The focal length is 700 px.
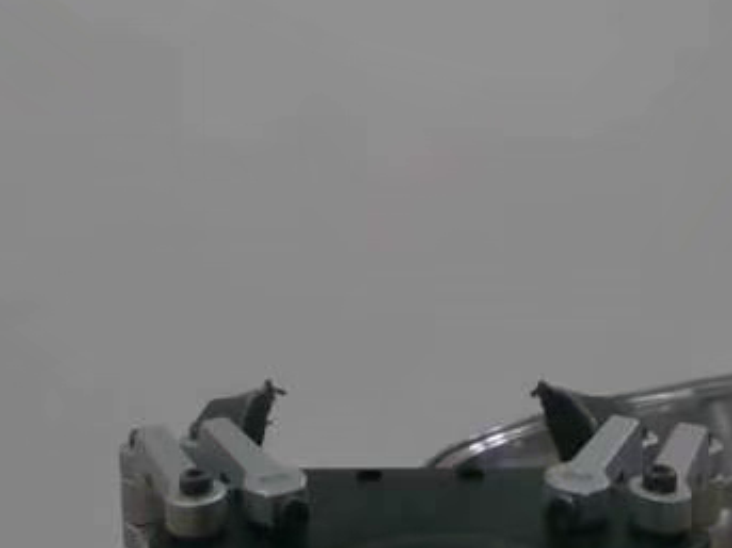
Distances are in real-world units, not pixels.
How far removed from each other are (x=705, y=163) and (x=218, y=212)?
54.7 centimetres

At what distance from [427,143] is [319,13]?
17.5 cm

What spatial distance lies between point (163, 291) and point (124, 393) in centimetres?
10.0

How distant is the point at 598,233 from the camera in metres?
0.757

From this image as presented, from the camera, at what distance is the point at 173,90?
68.0cm

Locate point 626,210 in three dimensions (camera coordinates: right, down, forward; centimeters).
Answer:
(28.6, -7.1, 76.6)

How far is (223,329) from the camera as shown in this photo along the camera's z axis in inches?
26.69

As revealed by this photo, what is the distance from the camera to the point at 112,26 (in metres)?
0.672

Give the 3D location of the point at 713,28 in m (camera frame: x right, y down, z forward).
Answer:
(0.409, -0.288, 0.804)

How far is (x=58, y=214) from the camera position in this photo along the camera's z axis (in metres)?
0.655

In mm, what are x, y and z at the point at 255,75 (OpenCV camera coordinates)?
(-111, -199, 696)

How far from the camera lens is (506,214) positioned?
739 mm

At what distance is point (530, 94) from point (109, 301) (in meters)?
0.481

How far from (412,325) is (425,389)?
6.5 cm

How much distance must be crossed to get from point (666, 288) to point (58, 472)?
64.1cm

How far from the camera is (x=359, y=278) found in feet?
2.314

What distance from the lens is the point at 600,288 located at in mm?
751

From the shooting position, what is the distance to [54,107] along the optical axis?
658 millimetres
